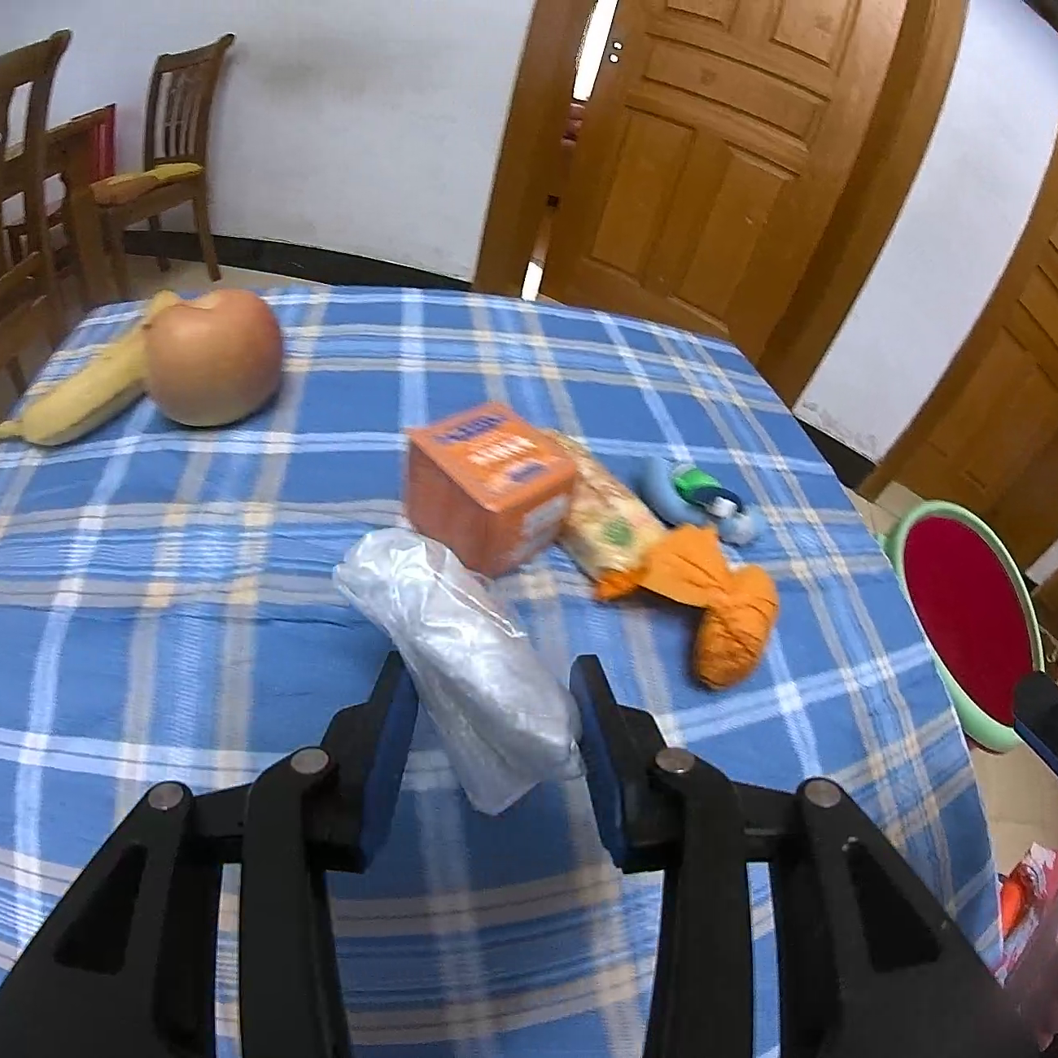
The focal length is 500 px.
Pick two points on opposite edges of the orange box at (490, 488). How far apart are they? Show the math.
True span: about 6.9 cm
Edges: (408, 430), (556, 535)
Span in the image = sqrt((556 - 408)^2 + (535 - 430)^2) = 181 px
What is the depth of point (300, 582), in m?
0.177
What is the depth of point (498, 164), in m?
1.025
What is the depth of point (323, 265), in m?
1.401
